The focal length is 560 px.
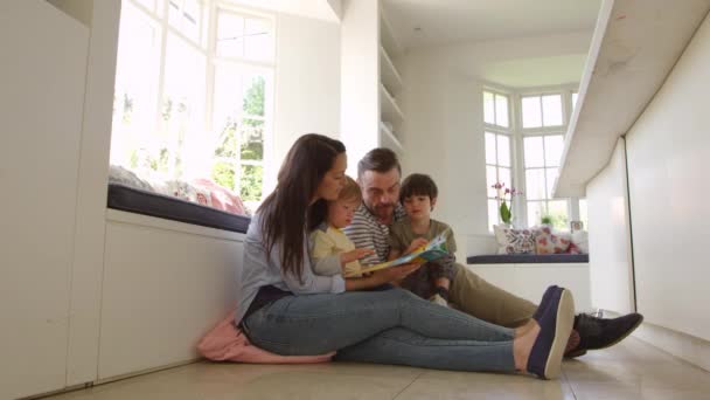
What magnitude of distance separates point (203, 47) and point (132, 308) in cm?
366

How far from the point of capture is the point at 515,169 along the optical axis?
6.66m

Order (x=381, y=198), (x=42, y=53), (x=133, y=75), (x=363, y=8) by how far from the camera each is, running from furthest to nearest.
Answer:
(x=363, y=8), (x=133, y=75), (x=381, y=198), (x=42, y=53)

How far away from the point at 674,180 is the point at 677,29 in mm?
411

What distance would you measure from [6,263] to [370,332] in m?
0.93

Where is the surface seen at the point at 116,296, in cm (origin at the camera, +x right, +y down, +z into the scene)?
(-56, 23, 132)

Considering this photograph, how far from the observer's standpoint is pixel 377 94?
4.83m

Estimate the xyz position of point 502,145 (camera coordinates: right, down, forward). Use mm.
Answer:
(1751, -644, 6660)

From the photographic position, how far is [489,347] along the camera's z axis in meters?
1.42

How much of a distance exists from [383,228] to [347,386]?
35.8 inches

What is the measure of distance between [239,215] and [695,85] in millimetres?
1396

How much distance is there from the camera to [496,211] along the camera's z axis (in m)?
6.46

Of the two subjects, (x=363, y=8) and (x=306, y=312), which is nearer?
(x=306, y=312)

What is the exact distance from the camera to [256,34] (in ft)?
16.1

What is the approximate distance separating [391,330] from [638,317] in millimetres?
729

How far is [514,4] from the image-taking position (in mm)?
5191

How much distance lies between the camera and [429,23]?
5.61 meters

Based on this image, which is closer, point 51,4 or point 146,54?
point 51,4

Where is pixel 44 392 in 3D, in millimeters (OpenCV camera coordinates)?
(-618, 383, 1120)

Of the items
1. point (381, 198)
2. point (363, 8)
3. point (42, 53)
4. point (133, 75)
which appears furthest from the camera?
point (363, 8)

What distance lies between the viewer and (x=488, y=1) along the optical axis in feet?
16.9

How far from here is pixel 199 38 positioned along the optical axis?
15.1 ft

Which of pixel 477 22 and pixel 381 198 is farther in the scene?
pixel 477 22
